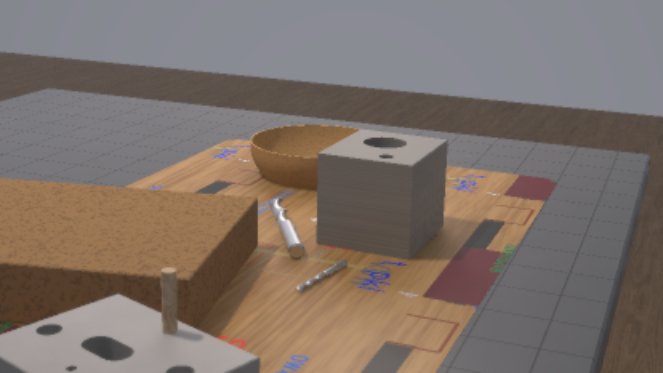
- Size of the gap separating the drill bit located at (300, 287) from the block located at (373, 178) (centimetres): 2.8 cm
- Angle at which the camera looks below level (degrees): 17 deg
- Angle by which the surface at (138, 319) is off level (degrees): 0 deg
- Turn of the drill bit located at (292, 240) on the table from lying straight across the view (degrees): 79 deg
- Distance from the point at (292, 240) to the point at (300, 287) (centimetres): 6.1 cm
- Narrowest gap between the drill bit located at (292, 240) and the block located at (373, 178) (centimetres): 1.2 cm
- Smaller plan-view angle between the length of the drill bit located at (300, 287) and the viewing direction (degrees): 31 deg
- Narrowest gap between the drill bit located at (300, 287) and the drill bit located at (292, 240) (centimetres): 2.6 cm
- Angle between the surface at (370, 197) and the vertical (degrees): 0 deg
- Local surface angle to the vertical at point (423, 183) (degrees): 0 deg
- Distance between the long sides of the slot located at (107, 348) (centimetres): 1.3 cm
